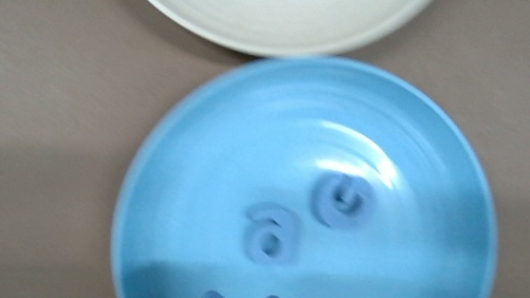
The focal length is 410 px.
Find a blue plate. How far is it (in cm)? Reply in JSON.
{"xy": [395, 287], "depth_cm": 22.9}
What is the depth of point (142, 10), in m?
0.211
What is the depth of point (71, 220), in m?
0.218
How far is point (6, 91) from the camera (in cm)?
20.9
